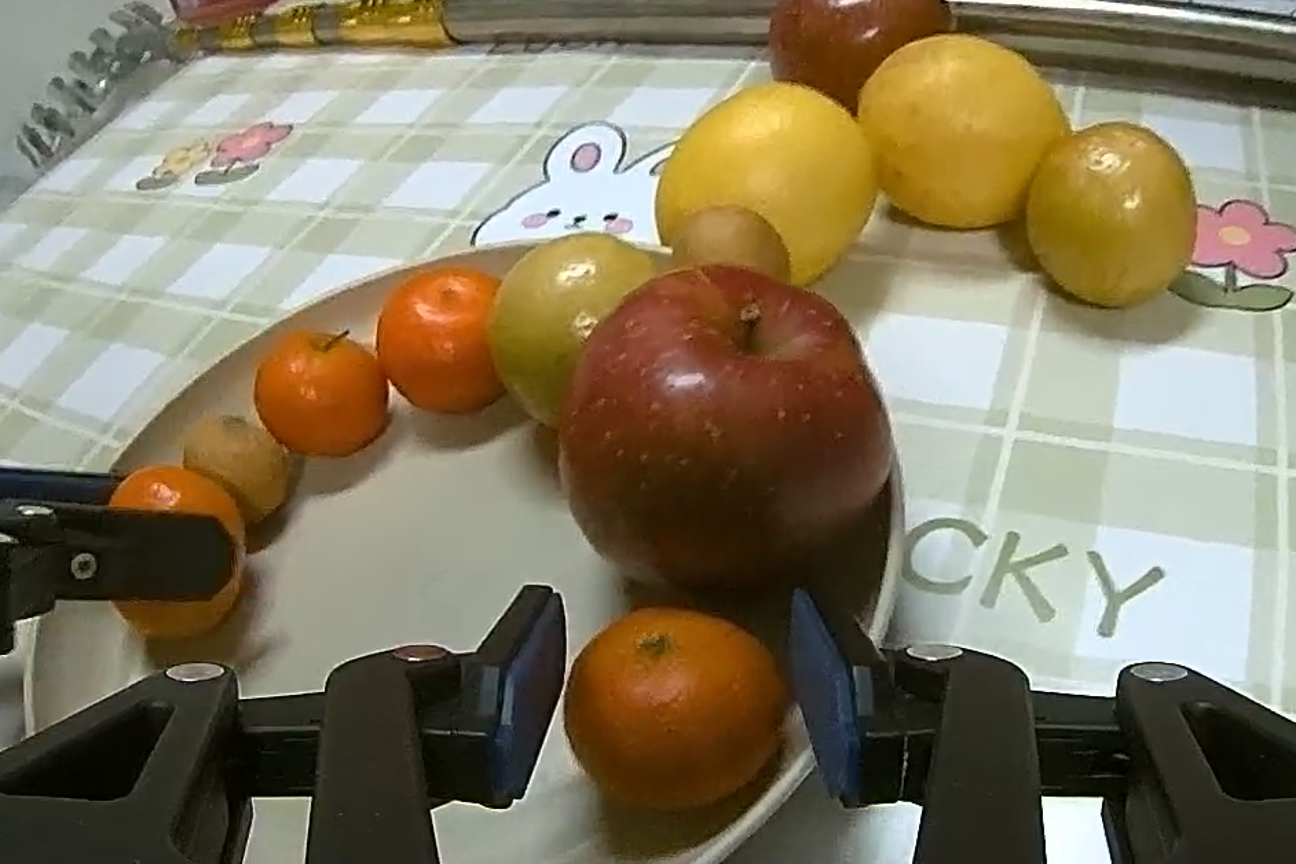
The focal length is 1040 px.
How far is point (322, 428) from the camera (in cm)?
25.0
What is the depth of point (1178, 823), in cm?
6.2
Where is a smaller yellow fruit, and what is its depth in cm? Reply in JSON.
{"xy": [1110, 215], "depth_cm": 23.9}
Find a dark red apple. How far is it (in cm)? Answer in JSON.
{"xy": [856, 30], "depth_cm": 30.6}
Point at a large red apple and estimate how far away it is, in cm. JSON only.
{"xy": [725, 428], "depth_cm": 17.2}
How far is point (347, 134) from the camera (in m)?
0.431
